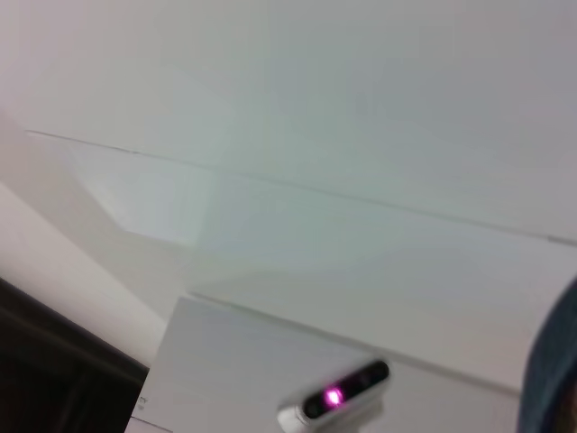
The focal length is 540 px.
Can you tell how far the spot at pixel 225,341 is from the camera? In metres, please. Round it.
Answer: 1.33
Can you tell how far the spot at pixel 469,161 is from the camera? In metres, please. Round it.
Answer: 0.59
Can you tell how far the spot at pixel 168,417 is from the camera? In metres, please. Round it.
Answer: 1.32
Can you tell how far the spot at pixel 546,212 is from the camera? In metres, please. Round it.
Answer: 0.63
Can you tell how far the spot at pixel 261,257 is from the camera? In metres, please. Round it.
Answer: 0.98
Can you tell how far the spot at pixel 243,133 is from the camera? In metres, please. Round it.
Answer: 0.67
